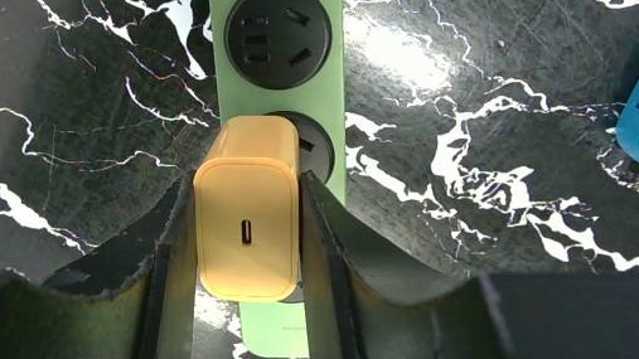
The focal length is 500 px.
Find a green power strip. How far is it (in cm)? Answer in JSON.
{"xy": [274, 328], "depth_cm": 20.6}
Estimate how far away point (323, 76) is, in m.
0.17
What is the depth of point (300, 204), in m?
0.14
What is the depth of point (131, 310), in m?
0.07
